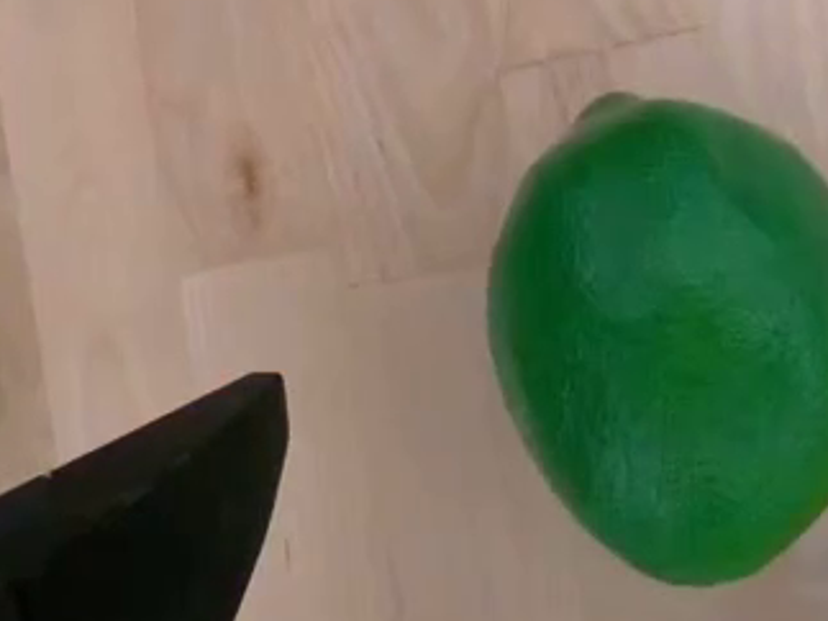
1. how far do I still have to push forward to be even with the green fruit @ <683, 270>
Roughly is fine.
2 centimeters
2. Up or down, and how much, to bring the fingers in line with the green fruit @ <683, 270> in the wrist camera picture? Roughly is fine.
1 centimeter up
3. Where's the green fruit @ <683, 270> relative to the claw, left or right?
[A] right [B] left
[A] right
